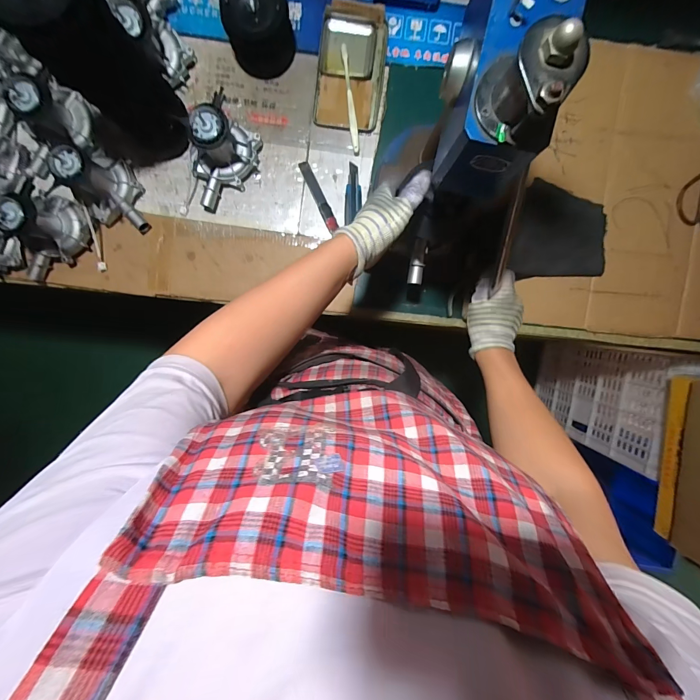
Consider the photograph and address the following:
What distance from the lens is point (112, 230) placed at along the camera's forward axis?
2.006 feet

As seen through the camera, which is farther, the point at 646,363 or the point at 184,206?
the point at 646,363

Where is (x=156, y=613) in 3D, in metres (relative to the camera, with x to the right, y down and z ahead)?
(-0.070, 0.095, 0.118)

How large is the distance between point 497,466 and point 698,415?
0.805 meters

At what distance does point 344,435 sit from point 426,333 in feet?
2.447

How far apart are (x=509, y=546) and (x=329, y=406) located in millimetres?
148

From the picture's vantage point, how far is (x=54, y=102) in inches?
21.19

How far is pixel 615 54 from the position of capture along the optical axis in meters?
0.624

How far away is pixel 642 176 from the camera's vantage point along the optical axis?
2.063ft

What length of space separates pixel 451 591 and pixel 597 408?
1.159 m

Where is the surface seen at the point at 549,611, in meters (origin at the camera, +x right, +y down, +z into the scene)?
(0.085, 0.112, 0.141)

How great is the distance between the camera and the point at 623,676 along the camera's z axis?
13.2cm

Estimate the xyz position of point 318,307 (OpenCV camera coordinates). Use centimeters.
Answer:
(-3.5, -4.6, 35.5)

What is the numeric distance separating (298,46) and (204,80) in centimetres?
18.3

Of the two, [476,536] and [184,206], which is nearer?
[476,536]

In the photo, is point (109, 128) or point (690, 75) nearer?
point (109, 128)

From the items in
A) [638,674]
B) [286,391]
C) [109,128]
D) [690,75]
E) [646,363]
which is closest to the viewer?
[638,674]

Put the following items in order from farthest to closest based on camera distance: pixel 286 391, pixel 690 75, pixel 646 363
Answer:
1. pixel 646 363
2. pixel 690 75
3. pixel 286 391

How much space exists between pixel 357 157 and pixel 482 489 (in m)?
0.618

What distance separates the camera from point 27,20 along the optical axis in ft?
1.148

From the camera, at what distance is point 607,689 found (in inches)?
5.10

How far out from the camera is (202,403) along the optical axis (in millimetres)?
256

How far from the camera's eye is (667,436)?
785 millimetres
